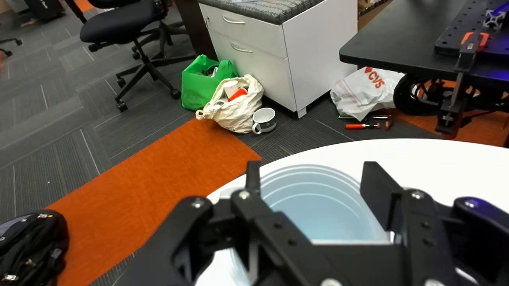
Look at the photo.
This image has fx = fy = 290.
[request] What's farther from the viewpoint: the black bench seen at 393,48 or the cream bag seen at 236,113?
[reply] The cream bag.
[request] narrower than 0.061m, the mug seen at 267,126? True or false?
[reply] False.
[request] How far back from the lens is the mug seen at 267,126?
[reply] 141.2cm.
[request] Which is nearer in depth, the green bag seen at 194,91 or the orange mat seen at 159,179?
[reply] The orange mat.
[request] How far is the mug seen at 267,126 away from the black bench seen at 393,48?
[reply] 95.8cm.
